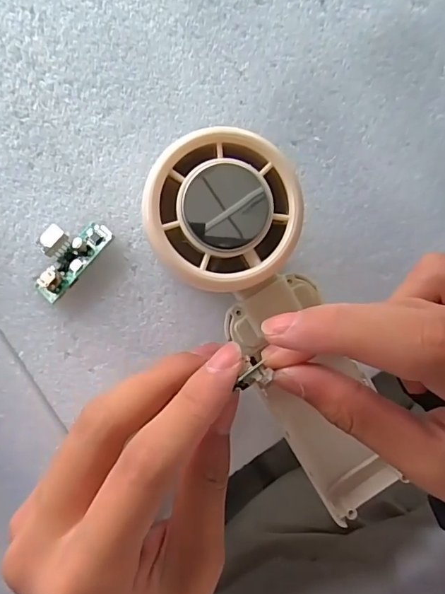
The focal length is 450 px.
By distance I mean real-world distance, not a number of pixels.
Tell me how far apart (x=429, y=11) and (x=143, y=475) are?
241 mm

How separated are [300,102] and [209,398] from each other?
0.471ft

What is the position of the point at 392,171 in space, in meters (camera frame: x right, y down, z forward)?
(0.080, -0.059, 0.213)

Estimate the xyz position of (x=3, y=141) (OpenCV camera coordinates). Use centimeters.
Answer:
(-9.6, -6.8, 19.8)

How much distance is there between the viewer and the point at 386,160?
212mm

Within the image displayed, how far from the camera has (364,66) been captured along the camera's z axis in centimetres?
21.3

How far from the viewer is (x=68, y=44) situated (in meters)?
0.199

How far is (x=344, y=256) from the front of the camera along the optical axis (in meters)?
0.210

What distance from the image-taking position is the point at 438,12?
21.7 cm

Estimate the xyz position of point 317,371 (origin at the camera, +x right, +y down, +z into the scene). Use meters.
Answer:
(0.033, 0.026, 0.157)

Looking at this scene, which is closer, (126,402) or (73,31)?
(126,402)

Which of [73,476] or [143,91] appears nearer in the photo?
[73,476]

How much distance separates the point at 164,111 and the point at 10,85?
2.70 inches

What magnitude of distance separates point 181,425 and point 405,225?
5.69 inches

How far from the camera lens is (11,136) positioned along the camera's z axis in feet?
0.649

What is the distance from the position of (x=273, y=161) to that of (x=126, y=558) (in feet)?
0.440

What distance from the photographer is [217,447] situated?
162 millimetres

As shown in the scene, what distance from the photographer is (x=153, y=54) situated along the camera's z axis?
20.2 centimetres

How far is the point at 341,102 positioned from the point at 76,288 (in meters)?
0.149

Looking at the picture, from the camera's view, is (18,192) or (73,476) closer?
(73,476)

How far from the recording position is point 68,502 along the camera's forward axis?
0.142 m
